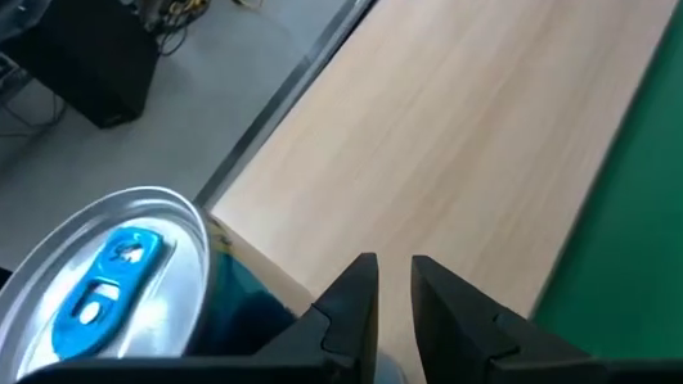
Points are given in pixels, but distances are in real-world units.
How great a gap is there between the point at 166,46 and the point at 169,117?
0.65 meters

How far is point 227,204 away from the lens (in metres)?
0.27

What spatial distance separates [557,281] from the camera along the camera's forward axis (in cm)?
21.2

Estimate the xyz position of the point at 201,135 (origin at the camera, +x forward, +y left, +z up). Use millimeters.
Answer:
(1853, 614, 248)

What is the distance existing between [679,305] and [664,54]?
165mm

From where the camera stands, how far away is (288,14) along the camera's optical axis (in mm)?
2121

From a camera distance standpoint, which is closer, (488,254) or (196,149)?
(488,254)

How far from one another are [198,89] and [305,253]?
6.657 ft

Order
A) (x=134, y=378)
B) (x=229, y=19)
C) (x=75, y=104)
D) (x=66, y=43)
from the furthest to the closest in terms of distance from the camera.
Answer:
(x=229, y=19) → (x=75, y=104) → (x=66, y=43) → (x=134, y=378)

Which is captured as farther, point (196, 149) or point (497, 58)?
point (196, 149)

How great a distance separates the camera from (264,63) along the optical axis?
1968 mm

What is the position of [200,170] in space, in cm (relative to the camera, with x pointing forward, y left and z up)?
(172.9, 57.8, 8.9)

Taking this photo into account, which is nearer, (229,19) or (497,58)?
(497,58)

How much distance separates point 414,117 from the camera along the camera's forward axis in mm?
251

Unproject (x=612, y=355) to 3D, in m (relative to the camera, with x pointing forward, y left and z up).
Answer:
(0.186, -0.126, -0.076)

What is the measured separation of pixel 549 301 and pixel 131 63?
7.882ft

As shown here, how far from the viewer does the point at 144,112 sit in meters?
2.14

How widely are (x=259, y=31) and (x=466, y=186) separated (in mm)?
2152

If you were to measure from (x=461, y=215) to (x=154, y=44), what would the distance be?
261.9 cm

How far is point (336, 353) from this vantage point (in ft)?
0.19

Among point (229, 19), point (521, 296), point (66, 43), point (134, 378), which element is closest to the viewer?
point (134, 378)

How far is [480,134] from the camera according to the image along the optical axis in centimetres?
22.7

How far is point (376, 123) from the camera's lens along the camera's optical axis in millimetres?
261
